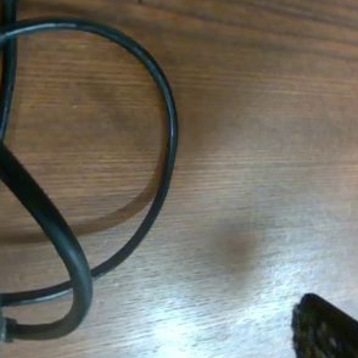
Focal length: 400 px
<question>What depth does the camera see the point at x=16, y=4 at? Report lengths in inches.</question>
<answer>I'd say 6.4 inches.</answer>
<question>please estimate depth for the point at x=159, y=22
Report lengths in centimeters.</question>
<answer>Maybe 19.6 centimeters.</answer>
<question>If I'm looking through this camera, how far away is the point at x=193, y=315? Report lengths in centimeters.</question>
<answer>I'd estimate 24.7 centimeters.</answer>
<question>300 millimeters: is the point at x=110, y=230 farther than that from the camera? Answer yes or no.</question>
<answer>no</answer>
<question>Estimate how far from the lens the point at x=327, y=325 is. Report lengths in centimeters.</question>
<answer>8.4 centimeters.</answer>
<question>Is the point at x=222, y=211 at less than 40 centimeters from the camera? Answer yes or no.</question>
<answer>yes</answer>
